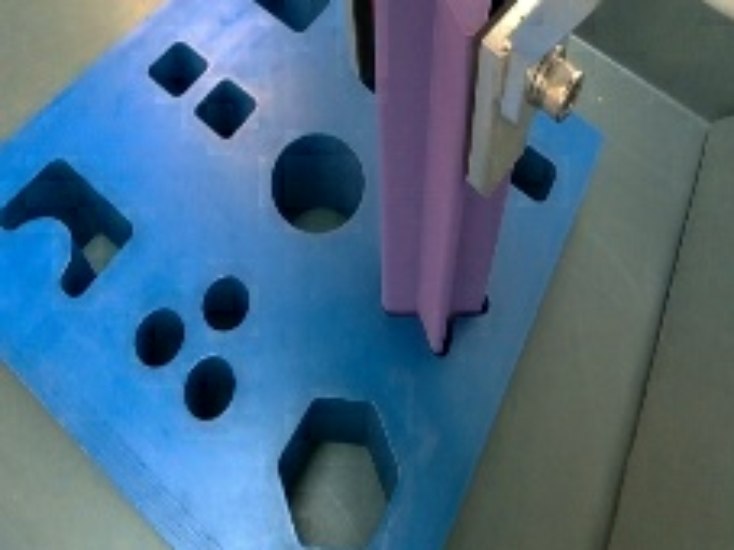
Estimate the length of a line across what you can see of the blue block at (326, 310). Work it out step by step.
Physical size ≈ 22.1 cm
Edges: (43, 114), (490, 423)
Apparent size = √((490 − 43)² + (423 − 114)²) = 543 px
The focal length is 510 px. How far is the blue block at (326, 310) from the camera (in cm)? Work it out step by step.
Distance from the camera = focal length × physical size ÷ apparent size = 510 × 22.1 ÷ 543 = 20.8 cm
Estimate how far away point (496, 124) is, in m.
0.114
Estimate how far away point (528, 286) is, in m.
0.220
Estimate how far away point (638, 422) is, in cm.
24.8
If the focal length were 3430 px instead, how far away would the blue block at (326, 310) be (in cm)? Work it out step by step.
Distance from the camera = focal length × physical size ÷ apparent size = 3430 × 22.1 ÷ 543 = 139.6 cm
